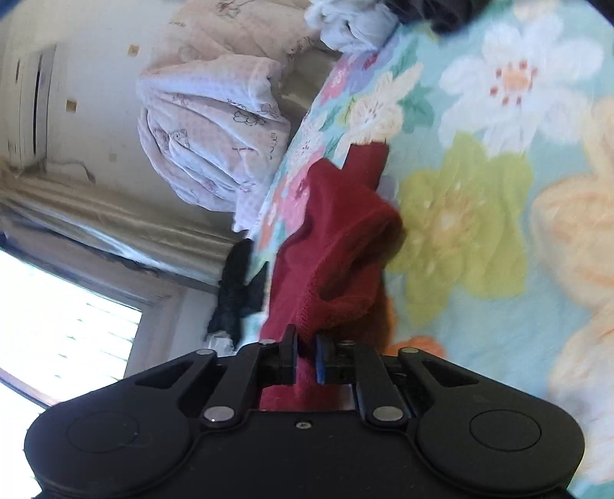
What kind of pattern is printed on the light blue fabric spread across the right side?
It has a pattern of large flowers in colours such as white, yellow and peach.
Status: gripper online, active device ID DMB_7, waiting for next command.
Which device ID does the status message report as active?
The active device ID is DMB_7.
Give the 3D distance separating pixel <118, 67> and pixel <215, 233>.
I'd say 108 centimeters.
What distance is there between pixel <425, 399> and the quilt at pixel <480, 230>?
Just about 11 centimeters.
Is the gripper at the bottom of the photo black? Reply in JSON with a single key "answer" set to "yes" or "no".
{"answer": "yes"}
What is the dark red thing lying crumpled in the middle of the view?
It looks like a crumpled piece of dark red cloth, possibly a garment.
Quick one: depth of pixel <101, 170>?
Pixel <101, 170> sits about 133 centimeters away.
